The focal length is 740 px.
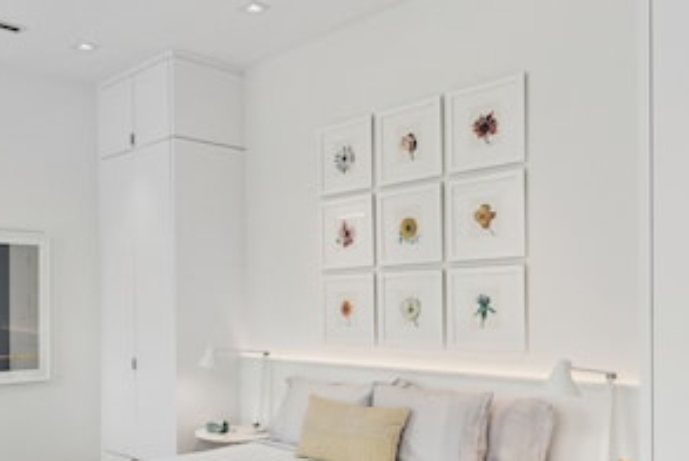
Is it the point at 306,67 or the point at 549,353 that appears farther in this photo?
the point at 306,67

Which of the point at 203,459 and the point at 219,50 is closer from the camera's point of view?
the point at 203,459

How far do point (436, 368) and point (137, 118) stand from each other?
2.64 metres

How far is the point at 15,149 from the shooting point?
488 cm

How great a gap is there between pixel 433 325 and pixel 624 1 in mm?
1718

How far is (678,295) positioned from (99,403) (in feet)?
13.0

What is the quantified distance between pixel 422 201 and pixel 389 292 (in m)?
0.54

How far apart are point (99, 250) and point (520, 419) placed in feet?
10.6

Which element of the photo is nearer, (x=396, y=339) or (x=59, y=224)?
(x=396, y=339)

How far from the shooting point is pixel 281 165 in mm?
4932

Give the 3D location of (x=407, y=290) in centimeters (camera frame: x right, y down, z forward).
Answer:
(33, 34, 415)

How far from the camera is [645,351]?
8.98 feet

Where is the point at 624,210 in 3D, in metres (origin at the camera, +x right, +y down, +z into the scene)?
(1.18, -0.07, 3.44)

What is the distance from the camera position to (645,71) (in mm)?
2838

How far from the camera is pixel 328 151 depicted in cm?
462

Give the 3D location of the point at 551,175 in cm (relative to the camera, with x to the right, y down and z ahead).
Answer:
(93, -24, 368)

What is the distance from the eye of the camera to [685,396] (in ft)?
8.66

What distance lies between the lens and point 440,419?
11.7 ft

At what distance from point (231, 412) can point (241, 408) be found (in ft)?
0.24

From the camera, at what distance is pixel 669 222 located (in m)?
2.73

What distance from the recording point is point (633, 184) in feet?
11.2
